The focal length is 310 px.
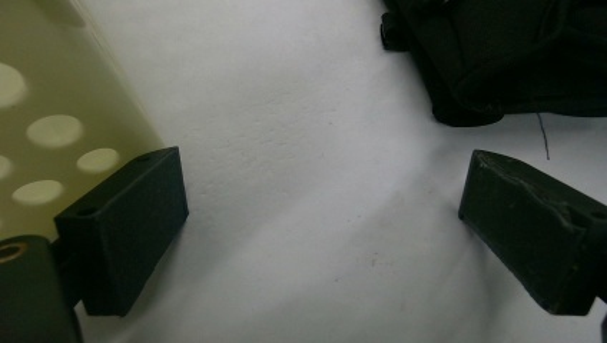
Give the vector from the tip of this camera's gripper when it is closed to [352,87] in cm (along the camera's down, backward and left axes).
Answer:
(-3.8, -0.4, -0.8)

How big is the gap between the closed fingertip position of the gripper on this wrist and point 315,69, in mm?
47

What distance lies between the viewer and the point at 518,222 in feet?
0.221

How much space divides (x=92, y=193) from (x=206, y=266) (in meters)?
0.037

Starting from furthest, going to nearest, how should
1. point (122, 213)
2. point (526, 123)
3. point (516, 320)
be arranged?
point (526, 123), point (516, 320), point (122, 213)

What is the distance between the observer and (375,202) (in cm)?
9.7

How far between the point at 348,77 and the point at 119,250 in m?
0.094

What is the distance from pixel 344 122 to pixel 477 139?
0.155ft

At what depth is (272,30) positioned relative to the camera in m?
0.128

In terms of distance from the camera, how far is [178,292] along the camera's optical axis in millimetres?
85

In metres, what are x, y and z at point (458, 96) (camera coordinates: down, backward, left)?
(-0.023, -0.094, -0.048)

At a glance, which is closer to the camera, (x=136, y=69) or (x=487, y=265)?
(x=487, y=265)

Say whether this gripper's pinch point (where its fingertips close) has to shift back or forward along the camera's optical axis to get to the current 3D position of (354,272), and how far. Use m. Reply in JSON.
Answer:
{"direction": "back", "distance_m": 0.025}

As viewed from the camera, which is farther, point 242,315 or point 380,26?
point 380,26

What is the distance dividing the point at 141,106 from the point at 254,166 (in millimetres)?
48

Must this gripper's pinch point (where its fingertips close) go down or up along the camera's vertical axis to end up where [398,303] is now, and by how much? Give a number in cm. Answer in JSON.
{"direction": "down", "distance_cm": 3.0}

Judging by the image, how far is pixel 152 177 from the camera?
7.3 centimetres

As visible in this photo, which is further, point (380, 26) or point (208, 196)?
point (380, 26)

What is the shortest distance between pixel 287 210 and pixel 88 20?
0.115m

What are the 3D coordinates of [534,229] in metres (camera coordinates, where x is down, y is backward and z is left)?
(0.012, -0.063, -0.048)

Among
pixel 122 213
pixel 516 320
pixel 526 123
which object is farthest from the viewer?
pixel 526 123

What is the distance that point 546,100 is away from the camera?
9.2 centimetres

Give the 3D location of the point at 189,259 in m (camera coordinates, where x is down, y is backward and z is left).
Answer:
(0.025, -0.088, 0.032)

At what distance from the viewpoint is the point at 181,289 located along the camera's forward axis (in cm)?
8.5

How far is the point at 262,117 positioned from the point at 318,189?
0.109 feet

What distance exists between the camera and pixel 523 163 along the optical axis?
78 mm

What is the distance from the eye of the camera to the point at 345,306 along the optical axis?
0.084 m
